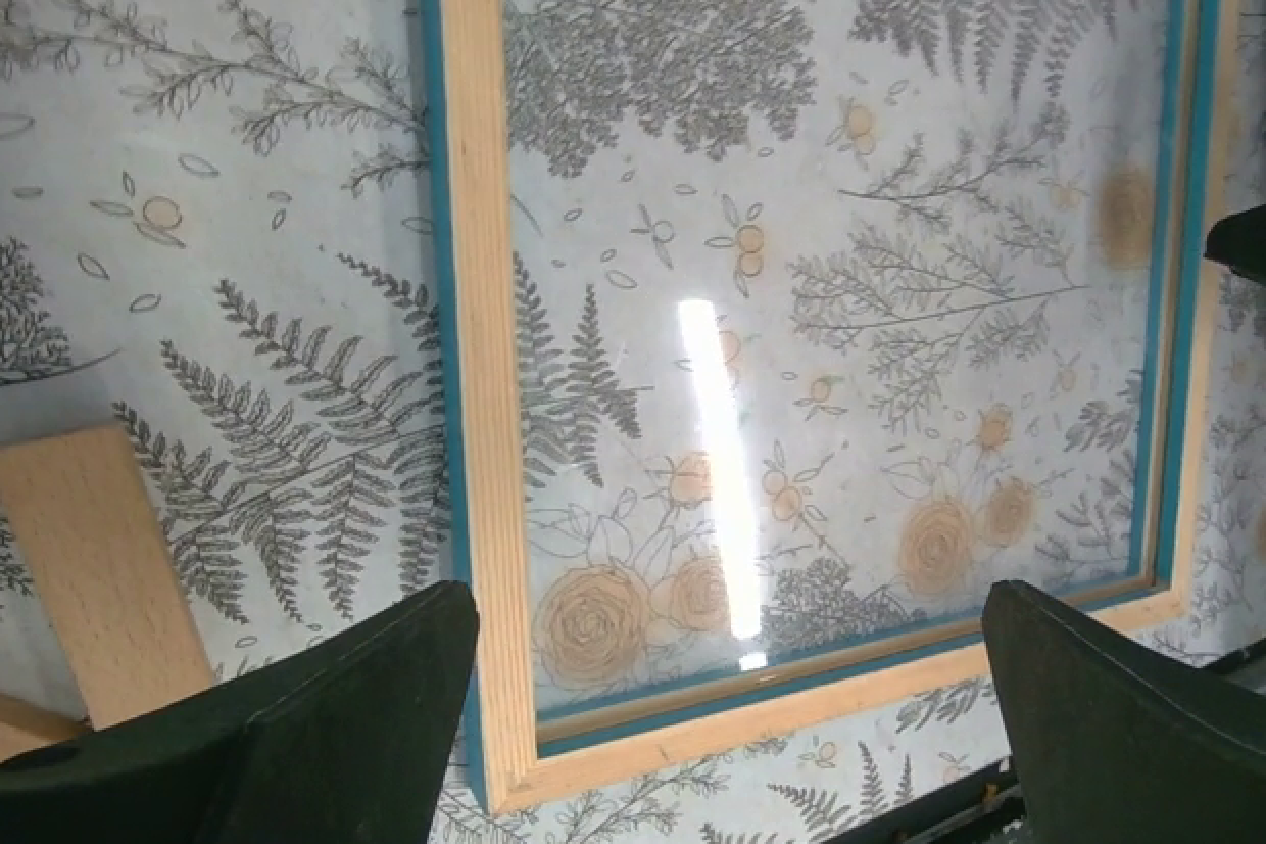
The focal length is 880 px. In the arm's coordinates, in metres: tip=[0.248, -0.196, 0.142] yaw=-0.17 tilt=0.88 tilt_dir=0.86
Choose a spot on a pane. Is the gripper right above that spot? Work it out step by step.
Pane: at (836, 172)
Where the gripper would land: (517, 493)
Gap right in the picture ≈ 0.118 m
Gap up in the picture ≈ 0.099 m
Picture right, in the arm's axes = (cos(yaw), sin(yaw)) = (cos(-0.17), sin(-0.17)) = (0.986, -0.169)
Picture up, in the arm's axes = (-sin(yaw), cos(yaw)) = (0.169, 0.986)
Move = gap right × picture right + gap up × picture up = 0.118 × (0.986, -0.169) + 0.099 × (0.169, 0.986) = (0.133, 0.078) m
New position = tip + move = (0.248, -0.196) + (0.133, 0.078) = (0.381, -0.118) m
Length of the move = √(0.133² + 0.078²) = 0.154 m
Lined up (within 0.02 m)? 0.154 ≥ 0.02, so no
